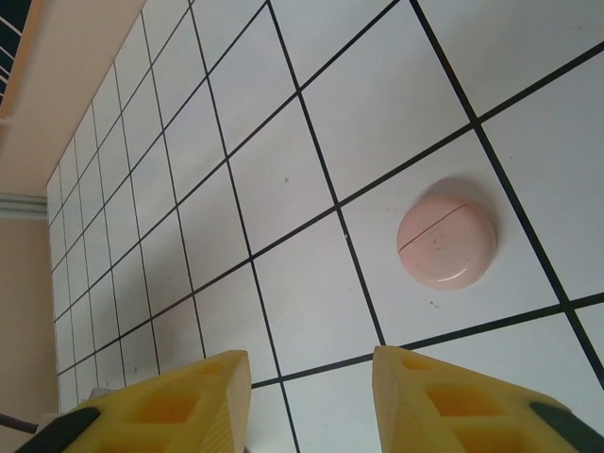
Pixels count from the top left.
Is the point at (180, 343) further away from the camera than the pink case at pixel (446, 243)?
Yes.
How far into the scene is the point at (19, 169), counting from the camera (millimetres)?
About 738 mm.
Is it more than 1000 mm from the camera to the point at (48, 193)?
No.
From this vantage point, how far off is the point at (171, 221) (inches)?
About 16.4 in.
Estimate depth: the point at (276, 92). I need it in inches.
About 12.1 in.
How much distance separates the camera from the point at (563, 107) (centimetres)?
About 17.0 cm.
